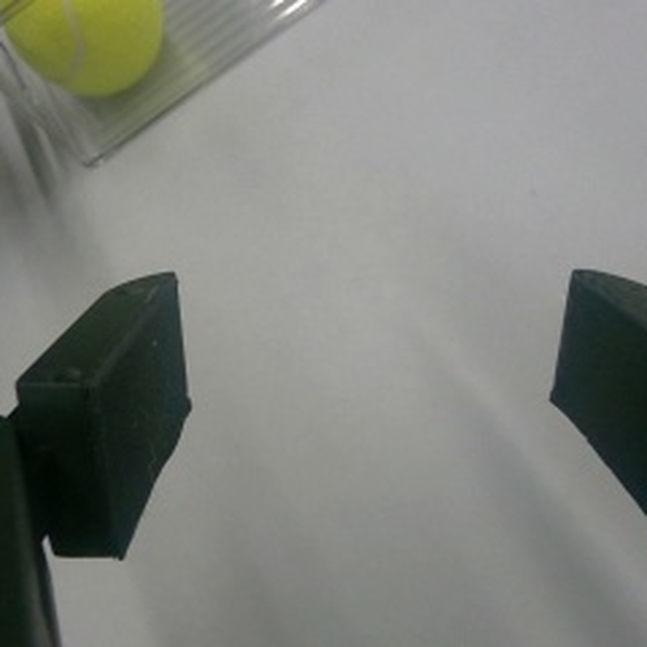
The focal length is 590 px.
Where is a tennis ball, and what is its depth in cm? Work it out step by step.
Position in the image: (87, 41)
Endpoints: (17, 48), (157, 48)
Span in pixels = 157 - 17 = 140 px
Physical span ≈ 5.7 cm
Depth = focal length × physical span / span in pixels = 590 × 5.7 / 140 = 24.0 cm
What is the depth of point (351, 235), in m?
0.21
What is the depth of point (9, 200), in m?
0.28
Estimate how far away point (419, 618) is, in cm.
15.4
